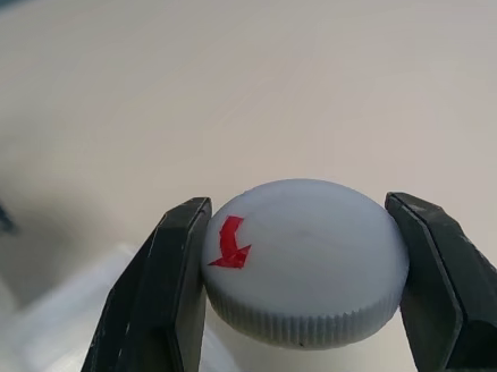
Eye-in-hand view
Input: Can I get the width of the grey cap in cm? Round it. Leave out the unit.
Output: 5
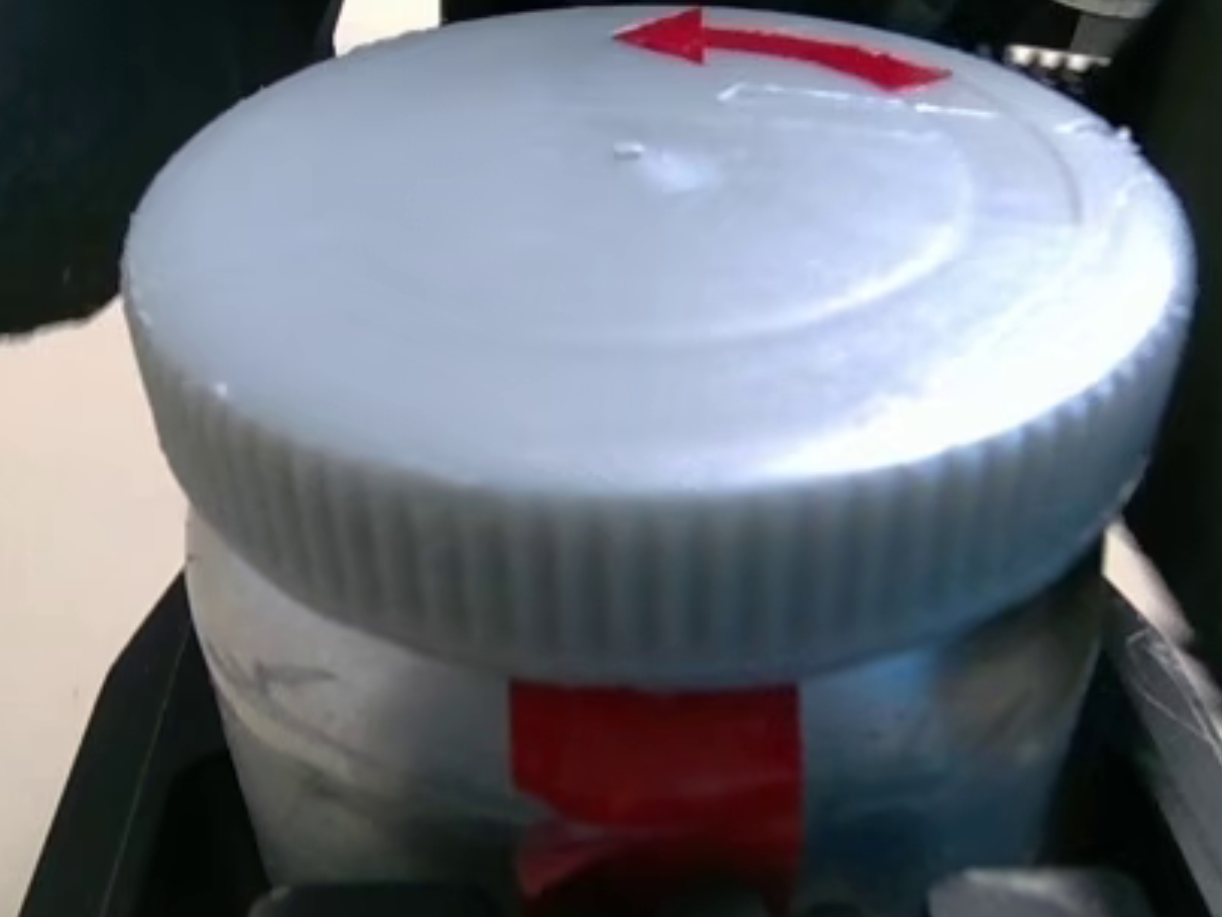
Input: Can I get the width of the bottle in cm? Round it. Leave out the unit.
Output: 5
